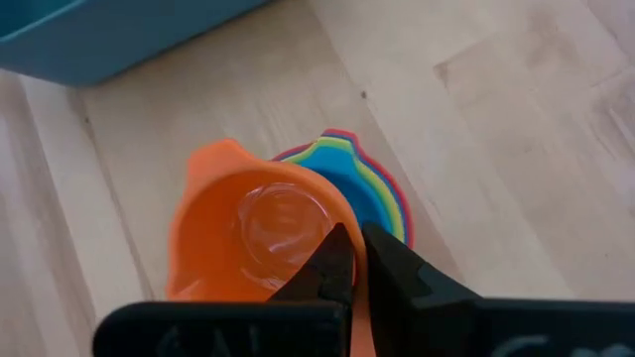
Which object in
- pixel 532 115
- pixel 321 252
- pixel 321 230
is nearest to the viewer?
pixel 321 252

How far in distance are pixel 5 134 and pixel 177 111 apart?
0.152 meters

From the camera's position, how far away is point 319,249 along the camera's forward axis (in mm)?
83

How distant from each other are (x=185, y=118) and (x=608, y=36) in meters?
0.270

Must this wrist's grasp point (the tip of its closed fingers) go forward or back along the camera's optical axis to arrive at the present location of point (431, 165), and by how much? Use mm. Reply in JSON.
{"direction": "forward", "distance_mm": 86}

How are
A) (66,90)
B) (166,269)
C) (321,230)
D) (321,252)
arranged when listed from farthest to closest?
(66,90)
(166,269)
(321,230)
(321,252)

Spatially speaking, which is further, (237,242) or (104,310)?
(104,310)

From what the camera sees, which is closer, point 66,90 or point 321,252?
point 321,252

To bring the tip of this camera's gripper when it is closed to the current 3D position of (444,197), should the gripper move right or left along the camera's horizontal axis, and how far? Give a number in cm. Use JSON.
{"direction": "right", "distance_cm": 6.5}

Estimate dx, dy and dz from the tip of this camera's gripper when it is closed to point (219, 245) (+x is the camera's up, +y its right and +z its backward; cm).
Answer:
(-0.4, -4.5, -0.5)

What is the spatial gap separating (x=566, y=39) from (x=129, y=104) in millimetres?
294

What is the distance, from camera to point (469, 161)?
19.1 cm

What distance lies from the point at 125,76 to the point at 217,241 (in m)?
0.197

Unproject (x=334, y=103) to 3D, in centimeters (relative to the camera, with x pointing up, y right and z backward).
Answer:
(5.1, 1.1, -21.1)

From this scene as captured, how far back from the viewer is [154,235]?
22.2 cm

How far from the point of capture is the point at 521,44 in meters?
0.194

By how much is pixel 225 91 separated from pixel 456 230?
17.6 centimetres

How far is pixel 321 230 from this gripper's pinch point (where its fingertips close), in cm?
1.0

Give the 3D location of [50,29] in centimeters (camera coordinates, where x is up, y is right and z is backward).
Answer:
(8.2, -14.4, -17.1)

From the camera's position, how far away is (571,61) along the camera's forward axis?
188mm

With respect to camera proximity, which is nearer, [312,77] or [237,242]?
[237,242]

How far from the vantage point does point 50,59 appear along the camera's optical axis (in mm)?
194

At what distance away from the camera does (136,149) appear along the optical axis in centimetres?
23.3

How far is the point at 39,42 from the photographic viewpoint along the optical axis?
0.580ft

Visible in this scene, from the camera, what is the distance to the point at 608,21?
0.187m

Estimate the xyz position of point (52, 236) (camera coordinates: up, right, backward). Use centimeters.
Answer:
(-4.1, -19.8, -23.7)

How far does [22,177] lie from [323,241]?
0.282 m
